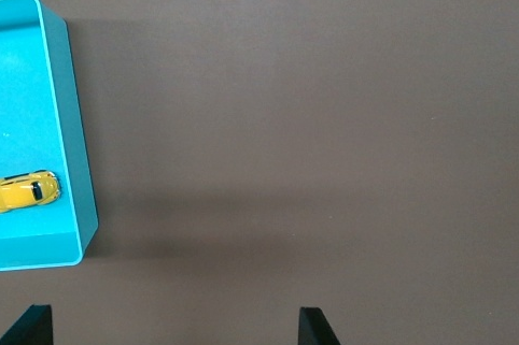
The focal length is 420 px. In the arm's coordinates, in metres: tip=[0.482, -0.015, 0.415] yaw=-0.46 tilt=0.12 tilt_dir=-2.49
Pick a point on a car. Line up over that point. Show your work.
Car: at (37, 188)
Spot straight below the gripper: (213, 144)
Gap right in the picture ≈ -0.233 m
Gap up in the picture ≈ -0.051 m
Picture right, in the arm's axes = (cos(yaw), sin(yaw)) = (cos(-0.46), sin(-0.46)) = (0.896, -0.444)
Picture up, in the arm's axes = (-sin(yaw), cos(yaw)) = (0.444, 0.896)
Move = gap right · picture right + gap up · picture up = -0.233 · (0.896, -0.444) + (-0.051) · (0.444, 0.896) = (-0.231, 0.058) m
Target = tip + move = (0.482, -0.015) + (-0.231, 0.058) = (0.251, 0.043) m
Length of the move = √((-0.231)² + 0.058²) = 0.238 m
Lined up already (within 0.02 m)? 0.238 ≥ 0.02, so no
